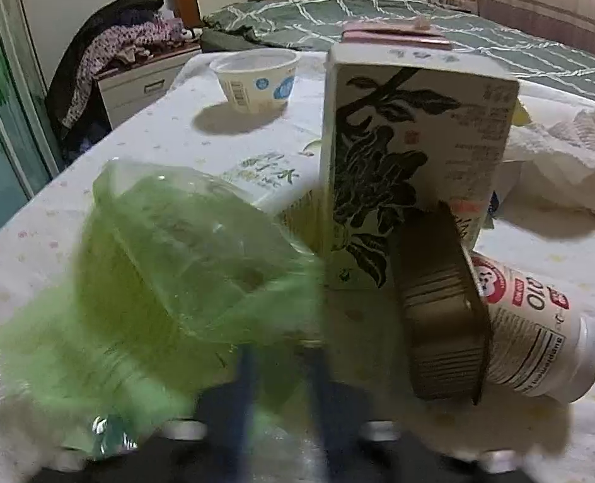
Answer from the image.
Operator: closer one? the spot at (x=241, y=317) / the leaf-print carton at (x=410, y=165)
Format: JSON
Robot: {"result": "spot at (x=241, y=317)"}
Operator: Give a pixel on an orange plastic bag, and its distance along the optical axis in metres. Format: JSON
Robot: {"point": null, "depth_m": null}
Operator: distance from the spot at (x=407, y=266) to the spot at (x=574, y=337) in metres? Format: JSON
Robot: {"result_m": 0.078}
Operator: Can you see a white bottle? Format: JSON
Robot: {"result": true}
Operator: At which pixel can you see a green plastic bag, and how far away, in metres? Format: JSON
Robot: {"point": [171, 266], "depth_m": 0.134}
